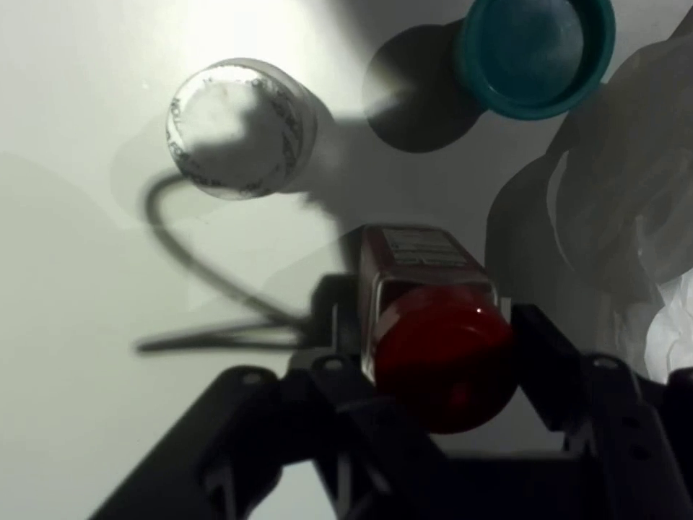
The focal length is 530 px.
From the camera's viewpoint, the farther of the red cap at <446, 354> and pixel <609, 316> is pixel <609, 316>.
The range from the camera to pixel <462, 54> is 7 inches.
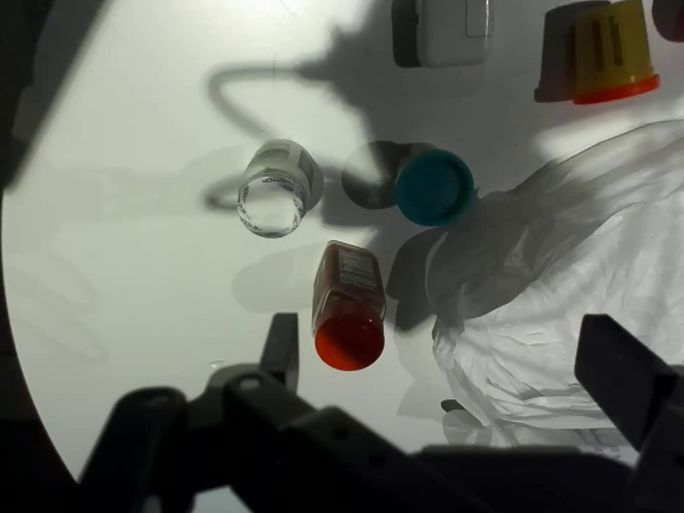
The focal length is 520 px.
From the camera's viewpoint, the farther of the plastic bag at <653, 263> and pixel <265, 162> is the plastic bag at <653, 263>.
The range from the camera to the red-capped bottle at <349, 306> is 12 inches.
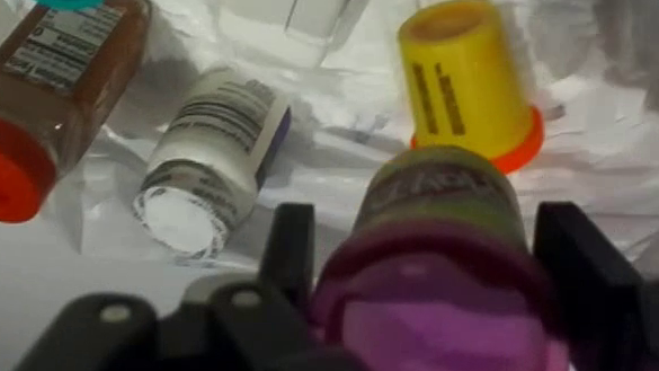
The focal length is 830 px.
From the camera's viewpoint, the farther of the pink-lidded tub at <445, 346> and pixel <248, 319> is the pink-lidded tub at <445, 346>.
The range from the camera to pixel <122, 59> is 13 inches.
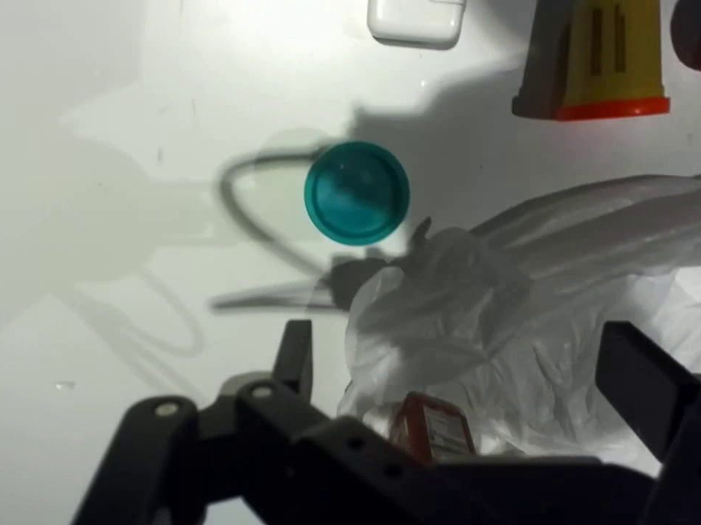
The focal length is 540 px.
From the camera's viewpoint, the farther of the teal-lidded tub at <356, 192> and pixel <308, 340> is the teal-lidded tub at <356, 192>.
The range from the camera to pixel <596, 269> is 12 inches.
